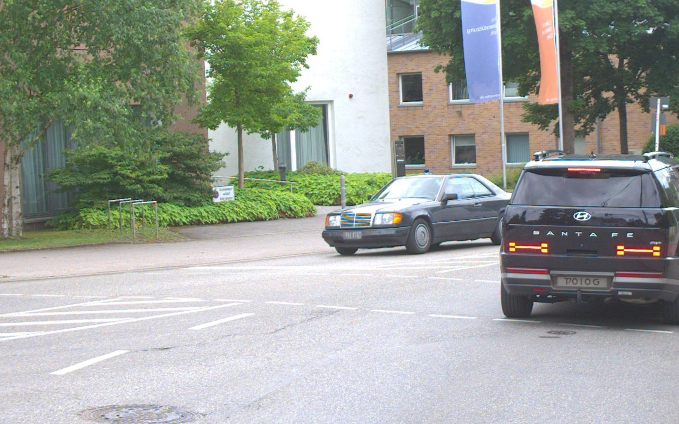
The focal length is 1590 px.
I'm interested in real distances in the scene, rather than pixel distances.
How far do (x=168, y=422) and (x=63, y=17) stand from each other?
1981cm

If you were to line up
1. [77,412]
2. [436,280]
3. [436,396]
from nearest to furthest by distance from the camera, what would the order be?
1. [77,412]
2. [436,396]
3. [436,280]

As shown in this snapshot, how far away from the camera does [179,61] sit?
31.3m

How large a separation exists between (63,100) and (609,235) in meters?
16.6

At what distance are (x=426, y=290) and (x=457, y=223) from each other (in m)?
7.73

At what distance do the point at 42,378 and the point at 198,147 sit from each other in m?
24.8

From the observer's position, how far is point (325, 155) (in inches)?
1997

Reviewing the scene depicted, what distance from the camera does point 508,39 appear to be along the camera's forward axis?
46930mm

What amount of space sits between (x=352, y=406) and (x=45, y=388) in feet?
7.65

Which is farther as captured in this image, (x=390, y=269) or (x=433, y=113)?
(x=433, y=113)

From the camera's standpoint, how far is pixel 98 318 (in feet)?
54.5

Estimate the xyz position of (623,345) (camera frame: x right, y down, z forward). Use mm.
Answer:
(2630, 1224, 14771)

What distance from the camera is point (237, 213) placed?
37173 mm

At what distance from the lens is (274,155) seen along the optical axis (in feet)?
160

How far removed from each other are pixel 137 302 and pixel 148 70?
11.8 m

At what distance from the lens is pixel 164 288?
816 inches

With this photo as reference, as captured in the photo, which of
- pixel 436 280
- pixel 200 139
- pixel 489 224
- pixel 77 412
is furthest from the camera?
pixel 200 139

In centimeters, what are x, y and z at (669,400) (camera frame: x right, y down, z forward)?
(236, 133, 1139)

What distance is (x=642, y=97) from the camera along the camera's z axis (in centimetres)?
6953

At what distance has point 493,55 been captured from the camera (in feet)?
155

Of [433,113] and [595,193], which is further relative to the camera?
[433,113]

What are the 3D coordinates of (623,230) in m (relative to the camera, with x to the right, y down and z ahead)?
(2.65, 0.17, 14.91)

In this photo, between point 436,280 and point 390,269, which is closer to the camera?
point 436,280
